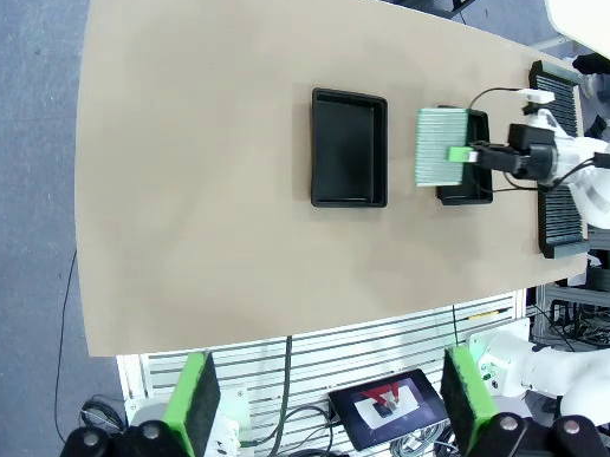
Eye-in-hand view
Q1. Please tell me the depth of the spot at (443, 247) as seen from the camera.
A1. ~79.9 cm

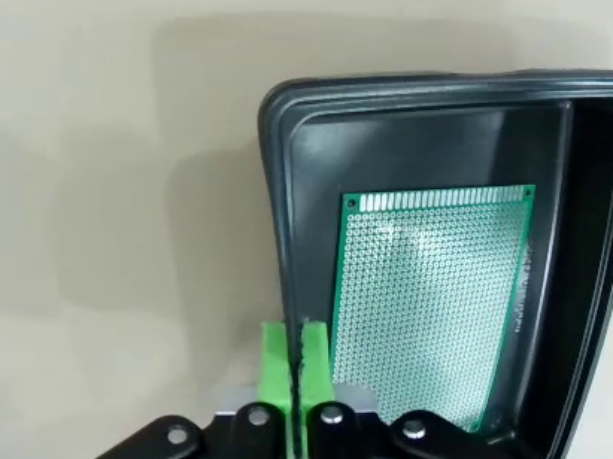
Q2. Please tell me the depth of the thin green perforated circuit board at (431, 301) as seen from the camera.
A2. ~17.8 cm

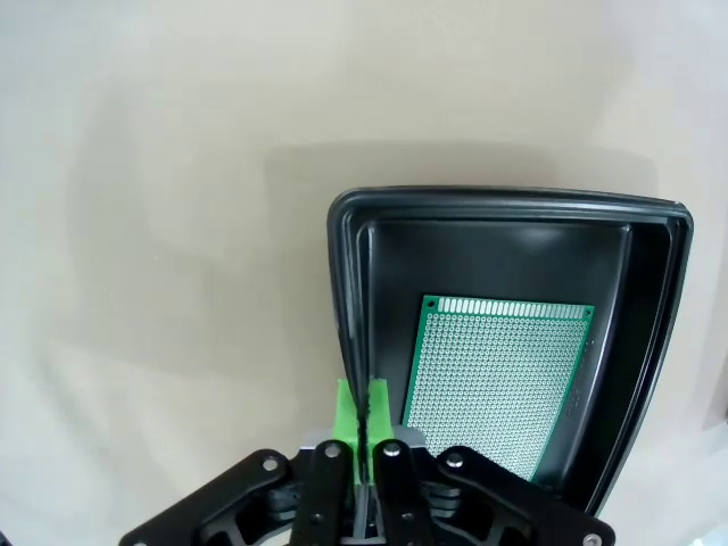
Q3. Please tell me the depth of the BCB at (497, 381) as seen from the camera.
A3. ~16.0 cm

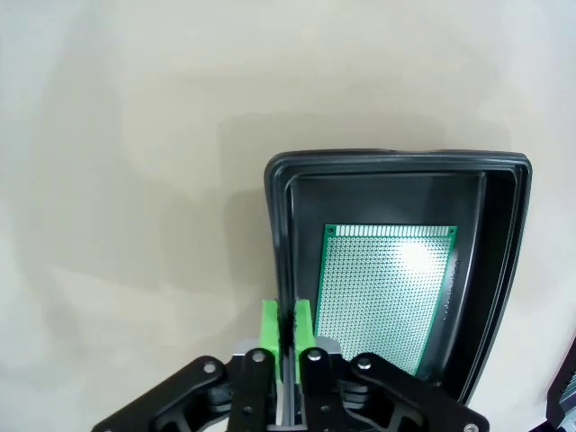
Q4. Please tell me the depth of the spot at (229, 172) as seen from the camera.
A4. ~14.9 cm

